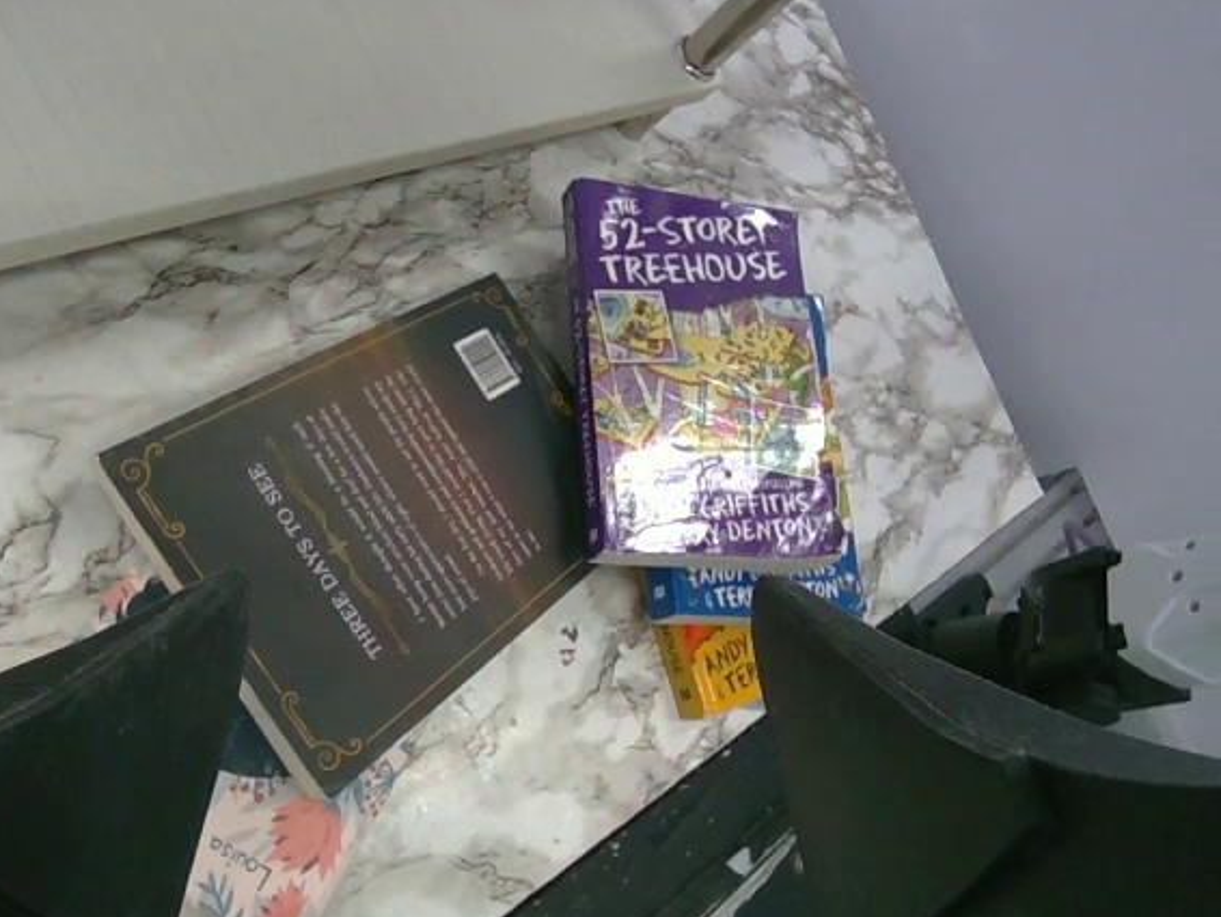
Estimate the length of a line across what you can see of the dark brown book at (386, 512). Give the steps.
Actual span: about 14.3 cm
Edges: (291, 366), (483, 660)
Span in pixels = sqrt((483 - 291)^2 + (660 - 366)^2) = 351 px
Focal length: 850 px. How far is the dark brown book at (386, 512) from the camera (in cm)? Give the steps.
Distance from the camera = focal length * actual span / span in pixels = 850 * 14.3 / 351 = 34.6 cm
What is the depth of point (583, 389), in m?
0.403
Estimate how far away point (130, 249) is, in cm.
35.1
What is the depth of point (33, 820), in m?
0.085
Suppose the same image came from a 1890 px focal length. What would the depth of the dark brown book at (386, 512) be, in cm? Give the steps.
Distance from the camera = focal length * actual span / span in pixels = 1890 * 14.3 / 351 = 77.0 cm
